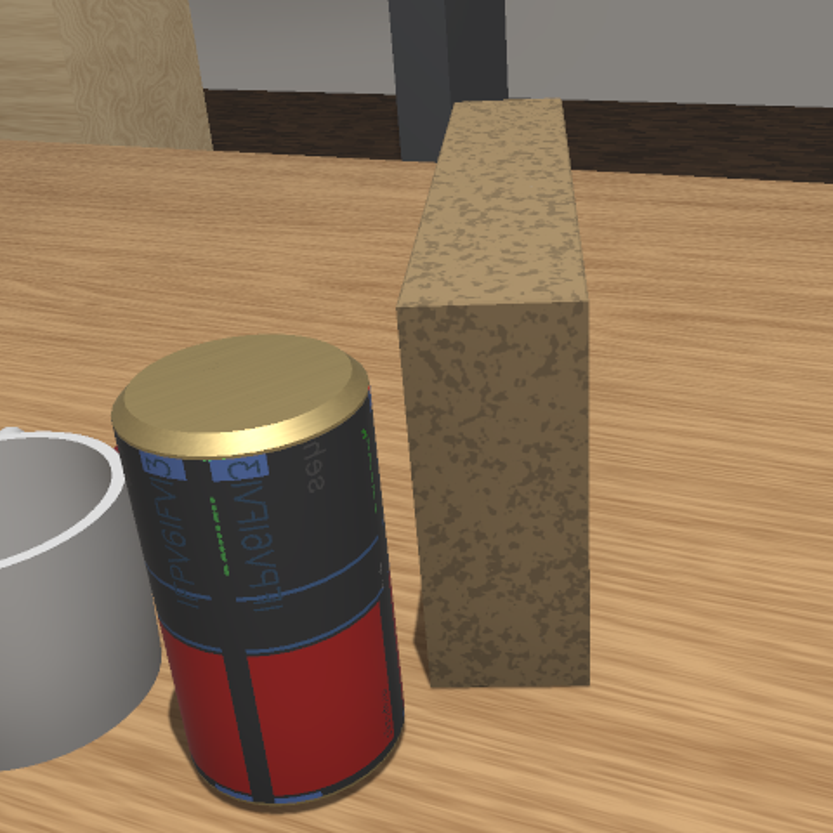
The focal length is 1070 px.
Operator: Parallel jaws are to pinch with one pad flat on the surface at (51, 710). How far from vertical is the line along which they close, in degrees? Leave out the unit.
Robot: 87
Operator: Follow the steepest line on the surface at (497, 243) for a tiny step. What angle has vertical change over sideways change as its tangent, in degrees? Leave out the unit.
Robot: 0
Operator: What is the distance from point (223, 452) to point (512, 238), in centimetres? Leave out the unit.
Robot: 12
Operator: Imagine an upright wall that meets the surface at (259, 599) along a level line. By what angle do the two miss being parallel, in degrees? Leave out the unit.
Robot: 0
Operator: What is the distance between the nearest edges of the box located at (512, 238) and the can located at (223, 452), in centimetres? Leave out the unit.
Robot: 1
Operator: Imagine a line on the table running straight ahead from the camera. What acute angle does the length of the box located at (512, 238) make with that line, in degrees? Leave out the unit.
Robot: 8
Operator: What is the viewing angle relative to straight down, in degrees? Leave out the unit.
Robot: 62
